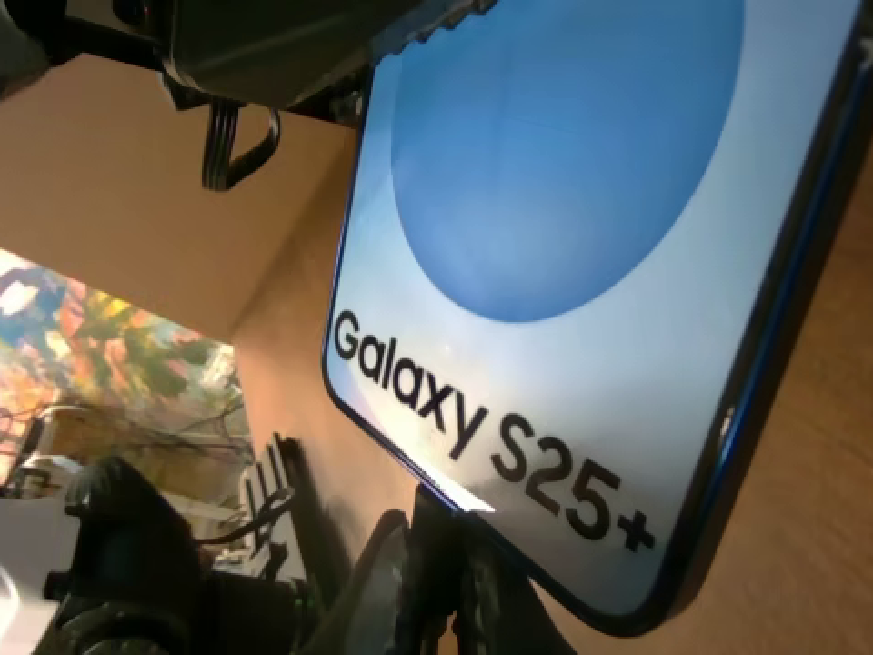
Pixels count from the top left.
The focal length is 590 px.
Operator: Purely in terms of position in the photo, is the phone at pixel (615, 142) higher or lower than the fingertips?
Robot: higher
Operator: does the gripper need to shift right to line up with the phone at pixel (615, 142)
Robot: yes
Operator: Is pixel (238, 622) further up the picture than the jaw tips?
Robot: no
